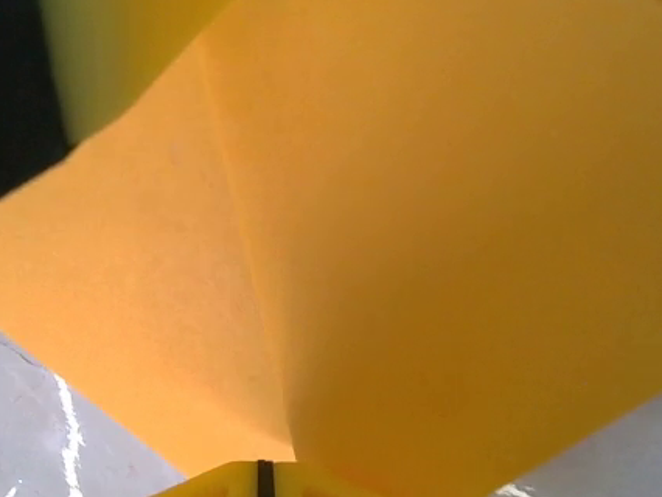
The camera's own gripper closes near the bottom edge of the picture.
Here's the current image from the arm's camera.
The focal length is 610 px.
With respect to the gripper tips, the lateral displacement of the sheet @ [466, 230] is 1 inch right.
